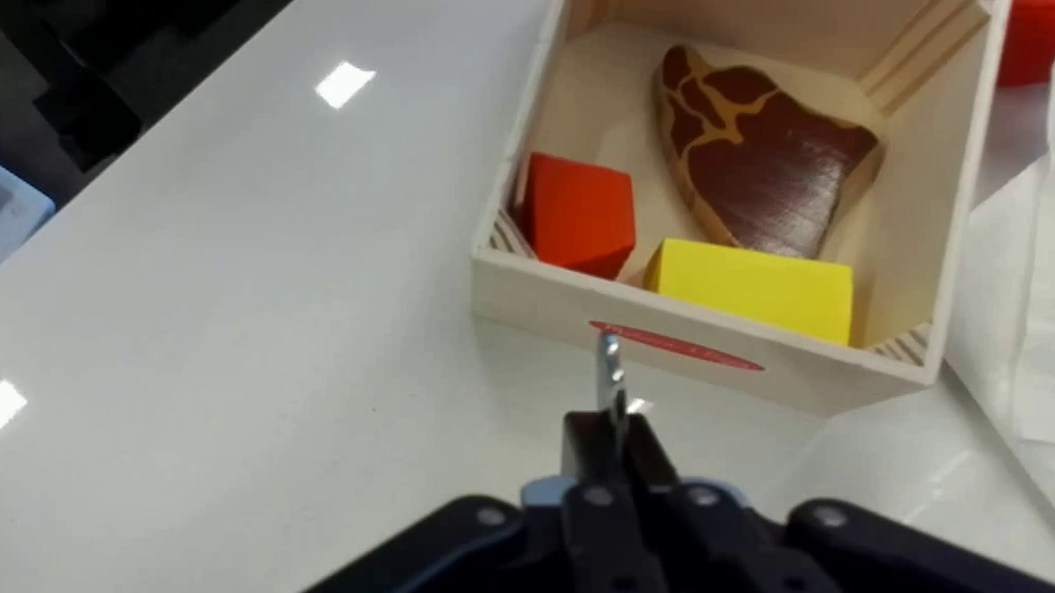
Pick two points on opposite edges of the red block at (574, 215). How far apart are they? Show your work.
Physical span ~ 3.5 cm
Edges: (524, 204), (634, 229)
Span in the image = sqrt((634 - 524)**2 + (229 - 204)**2) = 113 px
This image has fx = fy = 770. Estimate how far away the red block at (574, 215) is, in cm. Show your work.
Depth = focal length * physical span / span in the image = 770 * 3.5 / 113 = 23.8 cm
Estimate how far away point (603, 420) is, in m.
0.163
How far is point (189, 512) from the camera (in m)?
0.265
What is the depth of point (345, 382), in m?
0.273
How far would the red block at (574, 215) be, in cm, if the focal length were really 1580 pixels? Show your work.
Depth = focal length * physical span / span in the image = 1580 * 3.5 / 113 = 48.9 cm
